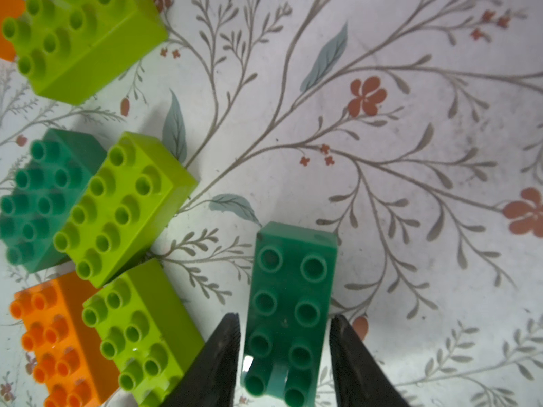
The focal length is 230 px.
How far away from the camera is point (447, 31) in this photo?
0.273ft

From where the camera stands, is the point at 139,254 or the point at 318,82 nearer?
the point at 318,82

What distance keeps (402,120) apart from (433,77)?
19mm

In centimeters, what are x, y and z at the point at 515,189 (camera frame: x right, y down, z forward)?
(9.5, -0.5, 8.3)

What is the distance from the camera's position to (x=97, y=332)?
12.8 cm

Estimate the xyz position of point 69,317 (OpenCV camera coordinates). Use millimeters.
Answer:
(-100, 53, 120)

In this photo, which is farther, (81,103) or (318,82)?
(81,103)

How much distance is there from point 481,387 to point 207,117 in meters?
0.167

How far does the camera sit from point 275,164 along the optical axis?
10.6 centimetres

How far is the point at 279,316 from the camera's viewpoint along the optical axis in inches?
3.48

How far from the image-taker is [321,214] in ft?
0.337

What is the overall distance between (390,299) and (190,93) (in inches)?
5.09

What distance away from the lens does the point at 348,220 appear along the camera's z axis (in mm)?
100

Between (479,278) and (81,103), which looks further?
(81,103)

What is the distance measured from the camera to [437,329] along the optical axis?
0.096 meters

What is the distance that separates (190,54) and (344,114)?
0.255 feet

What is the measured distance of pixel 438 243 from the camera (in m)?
0.092

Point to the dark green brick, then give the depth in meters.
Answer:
[291,306], 0.087 meters
